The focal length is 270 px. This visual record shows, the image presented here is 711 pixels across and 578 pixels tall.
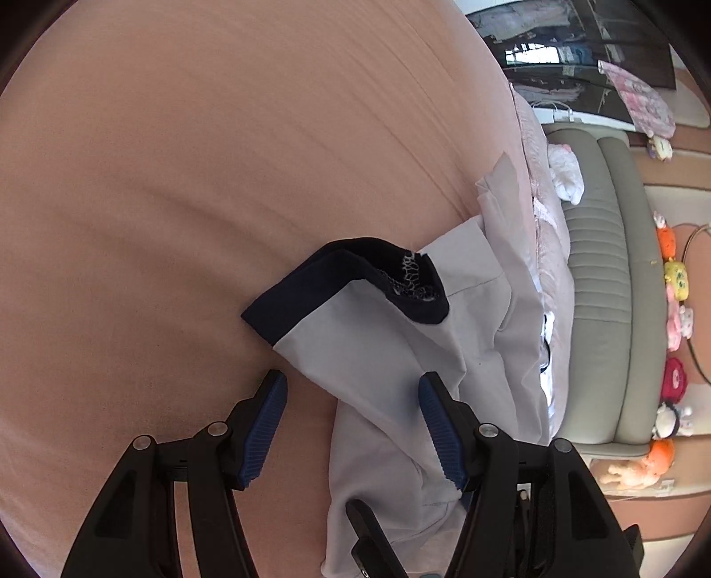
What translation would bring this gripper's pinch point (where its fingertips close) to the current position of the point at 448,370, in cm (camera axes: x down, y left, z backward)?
(0.1, -5.2, -0.5)

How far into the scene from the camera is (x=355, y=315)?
125mm

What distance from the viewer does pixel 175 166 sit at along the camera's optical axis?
0.081 m

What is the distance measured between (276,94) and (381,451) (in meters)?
0.192

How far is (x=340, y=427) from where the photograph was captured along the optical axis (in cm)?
12.9

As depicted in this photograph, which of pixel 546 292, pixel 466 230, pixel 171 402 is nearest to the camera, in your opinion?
pixel 171 402

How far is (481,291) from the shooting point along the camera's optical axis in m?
0.176

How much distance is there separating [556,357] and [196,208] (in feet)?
2.851

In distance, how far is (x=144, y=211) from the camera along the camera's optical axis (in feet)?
0.244

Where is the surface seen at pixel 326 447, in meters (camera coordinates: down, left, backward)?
(0.078, 0.014, -0.133)

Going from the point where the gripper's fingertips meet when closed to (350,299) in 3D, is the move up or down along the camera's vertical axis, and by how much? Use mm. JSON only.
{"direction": "up", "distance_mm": 37}

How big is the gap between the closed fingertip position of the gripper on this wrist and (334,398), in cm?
1.8

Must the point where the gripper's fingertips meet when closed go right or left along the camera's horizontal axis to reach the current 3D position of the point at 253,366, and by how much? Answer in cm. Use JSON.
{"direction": "left", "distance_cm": 4.1}

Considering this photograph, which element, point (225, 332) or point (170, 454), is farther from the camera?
point (225, 332)

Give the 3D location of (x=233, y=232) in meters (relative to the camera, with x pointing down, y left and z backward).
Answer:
(-0.029, 0.048, -0.101)

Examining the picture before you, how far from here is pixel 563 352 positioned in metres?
0.687

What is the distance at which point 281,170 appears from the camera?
0.115 m

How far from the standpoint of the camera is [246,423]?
0.250 feet

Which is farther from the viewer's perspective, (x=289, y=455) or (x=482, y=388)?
(x=482, y=388)

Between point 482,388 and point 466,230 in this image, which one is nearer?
point 482,388

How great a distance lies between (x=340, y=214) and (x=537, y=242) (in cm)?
75.4

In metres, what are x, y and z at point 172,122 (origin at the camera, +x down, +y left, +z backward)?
(-0.075, 0.074, -0.076)

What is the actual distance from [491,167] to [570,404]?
931 mm

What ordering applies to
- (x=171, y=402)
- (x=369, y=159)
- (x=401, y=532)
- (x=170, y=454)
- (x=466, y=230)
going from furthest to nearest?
(x=466, y=230) > (x=369, y=159) > (x=401, y=532) > (x=171, y=402) > (x=170, y=454)

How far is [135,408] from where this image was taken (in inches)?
2.81

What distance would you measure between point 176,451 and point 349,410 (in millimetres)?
86
